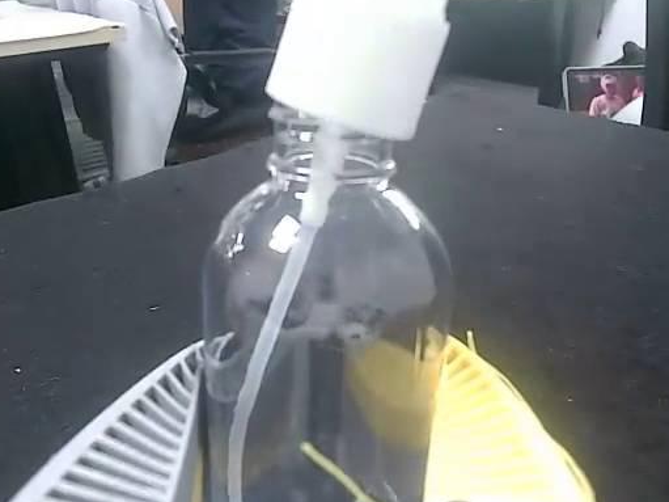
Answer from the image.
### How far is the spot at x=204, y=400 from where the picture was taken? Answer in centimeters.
Its depth is about 10.4 centimeters.

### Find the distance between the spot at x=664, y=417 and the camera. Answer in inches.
About 7.8 inches from the camera.

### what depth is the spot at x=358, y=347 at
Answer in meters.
Estimated at 0.091 meters.

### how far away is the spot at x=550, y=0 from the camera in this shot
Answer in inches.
Somewhere near 103.1 inches.

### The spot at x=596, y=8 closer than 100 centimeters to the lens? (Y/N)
N

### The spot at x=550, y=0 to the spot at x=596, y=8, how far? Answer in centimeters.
About 22.0 centimeters apart.

